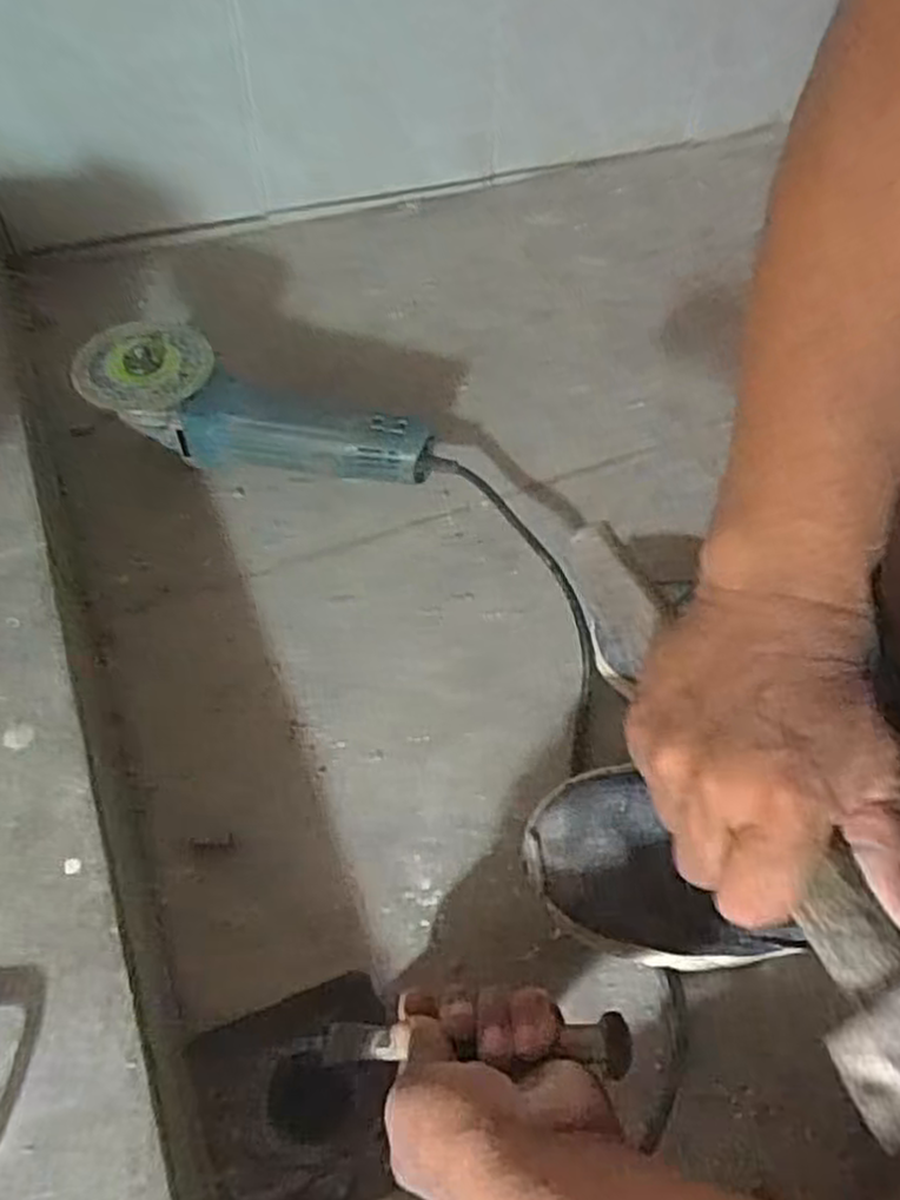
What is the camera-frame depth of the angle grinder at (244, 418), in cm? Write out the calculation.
Opposite edges: (83, 344), (418, 484)
Actual span across the view ≈ 29.2 cm
Span in pixels = √((418 − 83)² + (484 − 344)²) = 363 px
Focal length ≈ 860 px
Distance = focal length × actual span / span in pixels = 860 × 29.2 / 363 = 69.2 cm
